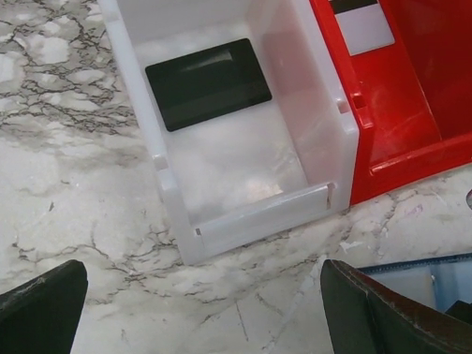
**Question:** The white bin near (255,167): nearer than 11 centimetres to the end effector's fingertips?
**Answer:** No

